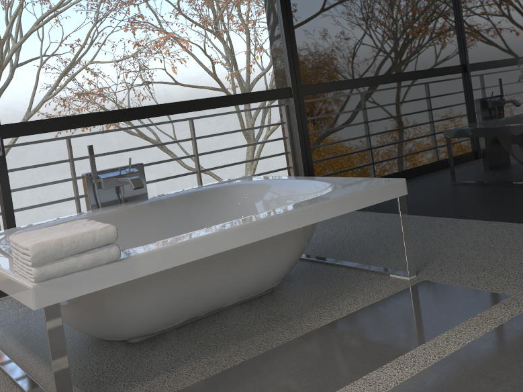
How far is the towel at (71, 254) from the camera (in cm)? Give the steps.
Endpoints: (12, 261), (117, 237)
Actual size ≈ 38.9 cm
Apparent size = √((117 - 12)² + (261 - 237)²) = 108 px
Focal length ≈ 600 px
Depth = focal length · actual size / apparent size = 600 · 38.9 / 108 = 216.1 cm
